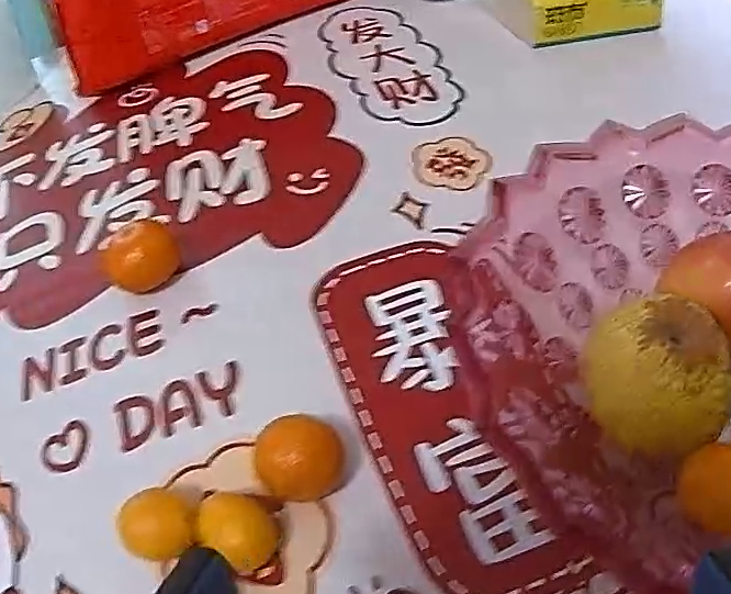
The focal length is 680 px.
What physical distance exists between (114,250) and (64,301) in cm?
5.9

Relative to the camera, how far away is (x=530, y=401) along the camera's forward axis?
0.839 ft

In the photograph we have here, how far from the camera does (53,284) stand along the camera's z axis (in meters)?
0.411

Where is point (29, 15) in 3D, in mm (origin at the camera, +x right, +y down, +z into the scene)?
(-401, -337, 676)

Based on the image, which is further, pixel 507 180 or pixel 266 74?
pixel 266 74

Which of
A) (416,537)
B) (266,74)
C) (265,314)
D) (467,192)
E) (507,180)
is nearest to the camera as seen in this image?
(416,537)

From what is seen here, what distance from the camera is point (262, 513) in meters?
0.269

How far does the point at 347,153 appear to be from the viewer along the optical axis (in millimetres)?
456

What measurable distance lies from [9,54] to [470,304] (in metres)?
0.564

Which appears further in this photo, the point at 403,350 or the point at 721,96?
the point at 721,96

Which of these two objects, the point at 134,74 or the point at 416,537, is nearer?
the point at 416,537

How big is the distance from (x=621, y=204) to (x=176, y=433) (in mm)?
257

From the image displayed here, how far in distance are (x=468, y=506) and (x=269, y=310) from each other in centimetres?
15.6

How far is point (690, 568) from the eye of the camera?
20.4 cm

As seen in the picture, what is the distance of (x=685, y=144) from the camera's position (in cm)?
33.5

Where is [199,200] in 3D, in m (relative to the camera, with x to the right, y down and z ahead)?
(-0.112, -0.066, 0.443)

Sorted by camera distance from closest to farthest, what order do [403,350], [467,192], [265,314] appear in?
[403,350] → [265,314] → [467,192]

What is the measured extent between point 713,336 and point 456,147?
0.244 metres

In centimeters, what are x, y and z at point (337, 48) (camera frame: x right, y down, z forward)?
(-2.8, -21.6, 56.2)

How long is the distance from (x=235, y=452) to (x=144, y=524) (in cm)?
6.2

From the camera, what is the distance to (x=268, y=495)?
295 mm

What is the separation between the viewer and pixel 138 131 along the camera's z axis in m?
0.517

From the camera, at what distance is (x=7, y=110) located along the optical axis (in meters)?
0.596
